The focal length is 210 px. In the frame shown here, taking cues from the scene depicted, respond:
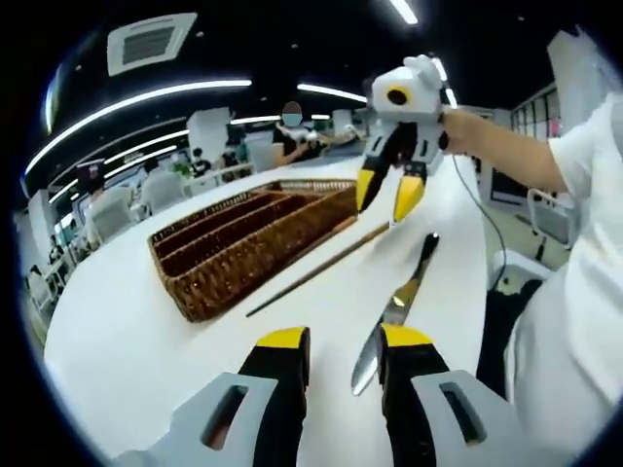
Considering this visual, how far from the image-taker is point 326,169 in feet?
2.891

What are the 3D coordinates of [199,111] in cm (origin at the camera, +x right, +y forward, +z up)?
(-268.1, 282.6, 254.9)

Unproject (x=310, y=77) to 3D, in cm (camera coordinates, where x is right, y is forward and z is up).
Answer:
(-49.8, 325.4, 335.2)

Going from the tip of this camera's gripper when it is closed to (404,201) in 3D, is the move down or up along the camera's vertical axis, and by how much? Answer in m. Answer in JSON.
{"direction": "up", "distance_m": 0.088}

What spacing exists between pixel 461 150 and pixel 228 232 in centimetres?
34.7

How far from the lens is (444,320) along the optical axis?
13.7 centimetres

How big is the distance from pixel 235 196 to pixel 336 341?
38.7 cm

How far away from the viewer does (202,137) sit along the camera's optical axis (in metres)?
3.107

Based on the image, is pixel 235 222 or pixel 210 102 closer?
pixel 235 222

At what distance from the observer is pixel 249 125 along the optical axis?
3524mm

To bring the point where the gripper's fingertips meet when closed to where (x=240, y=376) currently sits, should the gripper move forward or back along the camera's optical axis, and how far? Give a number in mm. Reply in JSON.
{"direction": "back", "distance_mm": 64}

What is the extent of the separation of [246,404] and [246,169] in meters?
3.426

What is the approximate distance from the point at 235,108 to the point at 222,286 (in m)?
4.551

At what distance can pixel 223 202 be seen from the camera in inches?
15.30

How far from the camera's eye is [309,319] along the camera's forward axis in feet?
0.525

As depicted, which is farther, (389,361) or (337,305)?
(337,305)

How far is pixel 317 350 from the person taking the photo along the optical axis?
13.2 centimetres

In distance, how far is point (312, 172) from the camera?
843 millimetres

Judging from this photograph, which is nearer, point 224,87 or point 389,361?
point 389,361

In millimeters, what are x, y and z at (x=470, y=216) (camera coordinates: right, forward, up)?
(237, 300, 41)

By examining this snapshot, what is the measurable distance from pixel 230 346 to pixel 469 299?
20.9cm

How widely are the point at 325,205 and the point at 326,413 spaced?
24.6cm

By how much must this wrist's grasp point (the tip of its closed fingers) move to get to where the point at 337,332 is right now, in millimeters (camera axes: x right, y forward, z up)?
(5, 21, -20)

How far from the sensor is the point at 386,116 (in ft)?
0.681

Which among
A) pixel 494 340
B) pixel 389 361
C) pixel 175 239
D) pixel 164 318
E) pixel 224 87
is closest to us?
pixel 389 361

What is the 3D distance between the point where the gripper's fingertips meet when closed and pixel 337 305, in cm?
4.8

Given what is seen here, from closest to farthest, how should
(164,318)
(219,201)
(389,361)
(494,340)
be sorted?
(389,361), (164,318), (494,340), (219,201)
